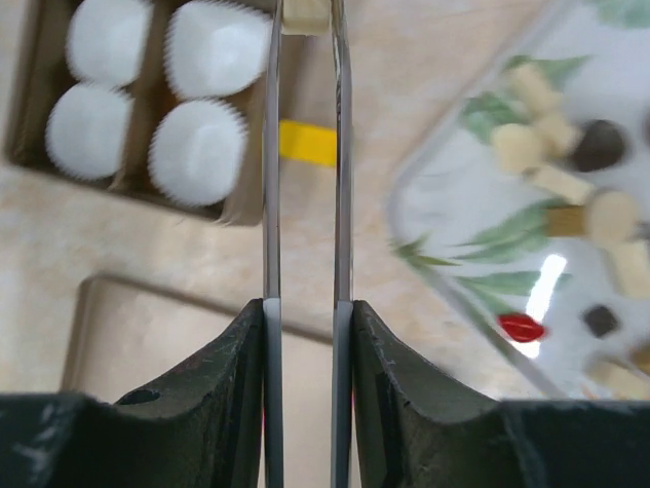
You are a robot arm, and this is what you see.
### Which one is closer to the lens, pixel (x=489, y=55) or pixel (x=29, y=307), in this image?
Pixel (x=489, y=55) is nearer.

### Quick one: pixel (x=11, y=118) or pixel (x=581, y=203), which is farther out from the camera?
Pixel (x=11, y=118), it's more distant.

### Tell me the distance between the camera and pixel (x=299, y=432).
About 34.7 cm from the camera.

### What's the camera depth reading for pixel (x=577, y=191)?
Roughly 27.7 cm from the viewpoint.

